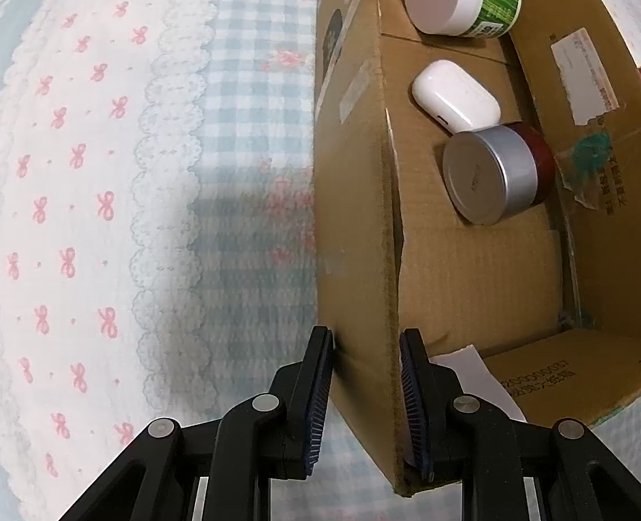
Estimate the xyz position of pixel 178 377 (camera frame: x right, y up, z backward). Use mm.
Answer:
(-74, -58, -160)

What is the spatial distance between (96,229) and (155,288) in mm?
53

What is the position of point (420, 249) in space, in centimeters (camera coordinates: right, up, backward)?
(5.6, 0.6, -18.8)

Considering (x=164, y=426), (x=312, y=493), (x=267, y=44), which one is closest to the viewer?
(x=164, y=426)

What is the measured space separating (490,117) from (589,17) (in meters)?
0.110

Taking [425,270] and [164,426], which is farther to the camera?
[425,270]

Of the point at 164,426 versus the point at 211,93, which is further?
the point at 211,93

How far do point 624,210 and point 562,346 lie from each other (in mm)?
95

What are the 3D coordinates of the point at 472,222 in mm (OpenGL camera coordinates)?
(86, 22, -185)

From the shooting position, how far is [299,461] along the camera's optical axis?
69 mm

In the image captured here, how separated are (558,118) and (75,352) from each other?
33.9 centimetres

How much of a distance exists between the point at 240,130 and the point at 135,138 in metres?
0.067

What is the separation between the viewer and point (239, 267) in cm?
17.3

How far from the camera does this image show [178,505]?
6.0 cm

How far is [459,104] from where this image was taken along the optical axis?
189 millimetres

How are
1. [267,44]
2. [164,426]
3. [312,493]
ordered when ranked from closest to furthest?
1. [164,426]
2. [312,493]
3. [267,44]

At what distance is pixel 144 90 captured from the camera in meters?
0.184

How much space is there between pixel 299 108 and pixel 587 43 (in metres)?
0.198

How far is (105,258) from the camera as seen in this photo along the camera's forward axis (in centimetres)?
16.8

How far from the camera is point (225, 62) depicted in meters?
0.191

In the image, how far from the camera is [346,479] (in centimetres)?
16.7

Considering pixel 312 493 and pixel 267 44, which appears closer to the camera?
pixel 312 493

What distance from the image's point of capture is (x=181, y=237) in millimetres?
172
